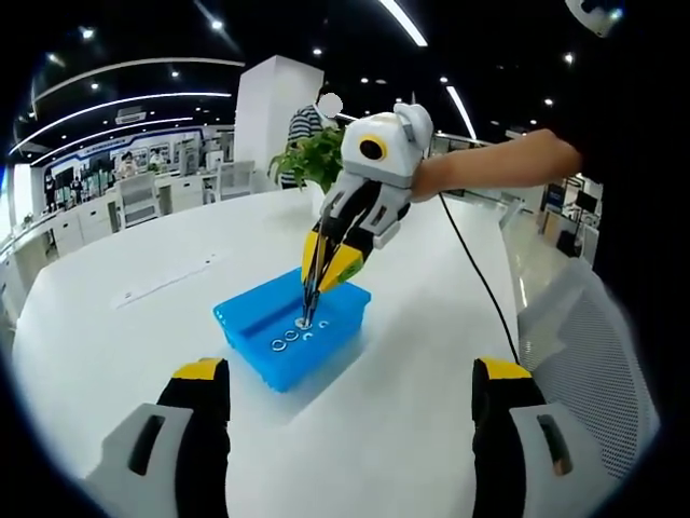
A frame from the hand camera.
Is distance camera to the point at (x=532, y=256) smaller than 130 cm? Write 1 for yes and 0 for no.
0
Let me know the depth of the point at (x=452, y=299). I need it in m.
0.389
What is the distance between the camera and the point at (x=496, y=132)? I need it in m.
4.170
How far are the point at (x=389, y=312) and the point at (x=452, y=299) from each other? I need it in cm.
13.5
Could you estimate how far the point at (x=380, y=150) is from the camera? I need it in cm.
18.7
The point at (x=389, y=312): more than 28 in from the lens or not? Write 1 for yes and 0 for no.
0
